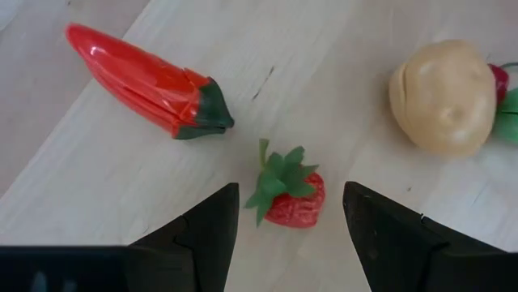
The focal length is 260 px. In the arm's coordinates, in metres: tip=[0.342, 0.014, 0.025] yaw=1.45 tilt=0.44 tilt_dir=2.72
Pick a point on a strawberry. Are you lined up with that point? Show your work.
Strawberry: pixel (292, 191)
Going straight down, the gripper lands at: (285, 194)
Gap right in the picture ≈ 0.003 m
Gap up in the picture ≈ 0.001 m
Picture right, in the arm's axes = (cos(yaw), sin(yaw)) = (cos(1.45), sin(1.45)) = (0.121, 0.993)
Picture up, in the arm's axes = (-sin(yaw), cos(yaw)) = (-0.993, 0.121)
Move = gap right * picture right + gap up * picture up = 0.003 * (0.121, 0.993) + 0.001 * (-0.993, 0.121) = (-0.001, 0.003) m
Target = tip + move = (0.342, 0.014) + (-0.001, 0.003) = (0.341, 0.017) m
Distance to move = sqrt((-0.001)^2 + 0.003^2) = 0.003 m
Lined up (within 0.02 m)? 0.003 < 0.02, so yes
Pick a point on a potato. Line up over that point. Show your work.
Potato: pixel (444, 96)
Going straight down, the gripper lands at: (285, 194)
Gap right in the picture ≈ 0.071 m
Gap up in the picture ≈ 0.043 m
Picture right, in the arm's axes = (cos(yaw), sin(yaw)) = (cos(1.45), sin(1.45)) = (0.121, 0.993)
Picture up, in the arm's axes = (-sin(yaw), cos(yaw)) = (-0.993, 0.121)
Move = gap right * picture right + gap up * picture up = 0.071 * (0.121, 0.993) + 0.043 * (-0.993, 0.121) = (-0.034, 0.076) m
Target = tip + move = (0.342, 0.014) + (-0.034, 0.076) = (0.308, 0.090) m
Distance to move = sqrt((-0.034)^2 + 0.076^2) = 0.083 m
Lined up already (within 0.02 m)? 0.083 >= 0.02, so no
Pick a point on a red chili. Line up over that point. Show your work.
Red chili: pixel (146, 81)
Going straight down, the gripper lands at: (285, 194)
Gap right in the picture ≈ -0.057 m
Gap up in the picture ≈ 0.046 m
Picture right, in the arm's axes = (cos(yaw), sin(yaw)) = (cos(1.45), sin(1.45)) = (0.121, 0.993)
Picture up, in the arm's axes = (-sin(yaw), cos(yaw)) = (-0.993, 0.121)
Move = gap right * picture right + gap up * picture up = -0.057 * (0.121, 0.993) + 0.046 * (-0.993, 0.121) = (-0.053, -0.051) m
Target = tip + move = (0.342, 0.014) + (-0.053, -0.051) = (0.289, -0.037) m
Distance to move = sqrt((-0.053)^2 + (-0.051)^2) = 0.074 m
Lined up already (within 0.02 m)? 0.074 >= 0.02, so no
